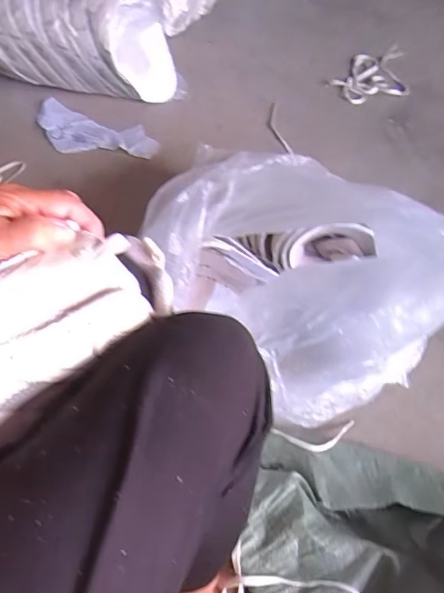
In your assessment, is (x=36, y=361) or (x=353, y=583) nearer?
(x=36, y=361)

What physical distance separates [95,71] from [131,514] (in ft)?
3.42

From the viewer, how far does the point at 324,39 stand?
45.82 inches

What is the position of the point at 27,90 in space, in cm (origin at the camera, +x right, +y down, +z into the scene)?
(-47.4, -50.2, 109.7)

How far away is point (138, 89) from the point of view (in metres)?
1.04

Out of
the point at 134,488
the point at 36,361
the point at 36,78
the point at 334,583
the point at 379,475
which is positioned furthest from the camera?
the point at 36,78

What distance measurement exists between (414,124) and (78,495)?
3.366ft

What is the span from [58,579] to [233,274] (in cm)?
52.7

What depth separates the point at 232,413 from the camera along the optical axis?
28.0 centimetres

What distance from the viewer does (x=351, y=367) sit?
42.2cm

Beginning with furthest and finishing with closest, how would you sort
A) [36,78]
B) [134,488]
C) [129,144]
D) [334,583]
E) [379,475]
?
[36,78]
[129,144]
[379,475]
[334,583]
[134,488]

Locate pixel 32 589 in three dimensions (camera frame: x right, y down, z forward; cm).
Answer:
(-8.4, 12.9, 19.8)

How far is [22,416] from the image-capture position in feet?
0.93

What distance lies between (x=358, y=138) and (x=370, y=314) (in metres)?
0.69

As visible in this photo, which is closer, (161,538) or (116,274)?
(161,538)

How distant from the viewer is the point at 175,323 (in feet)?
1.01

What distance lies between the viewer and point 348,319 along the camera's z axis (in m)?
0.40

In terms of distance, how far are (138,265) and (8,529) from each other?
0.657 feet

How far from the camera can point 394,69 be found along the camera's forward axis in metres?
1.08

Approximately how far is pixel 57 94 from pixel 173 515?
1108mm

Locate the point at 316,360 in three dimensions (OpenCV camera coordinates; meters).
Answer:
(0.090, 0.061, 0.430)

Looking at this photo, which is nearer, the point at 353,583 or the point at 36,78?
the point at 353,583

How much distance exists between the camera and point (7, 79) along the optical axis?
43.15 inches
